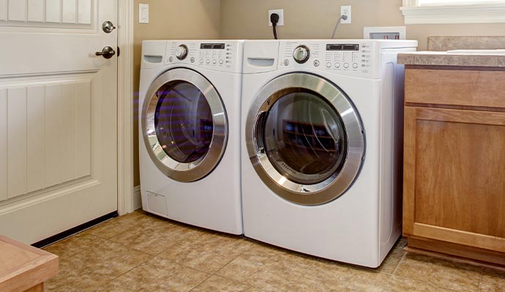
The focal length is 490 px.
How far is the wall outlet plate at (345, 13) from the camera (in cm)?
285.0
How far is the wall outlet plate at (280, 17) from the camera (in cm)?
310.0
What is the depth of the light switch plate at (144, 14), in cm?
268.6
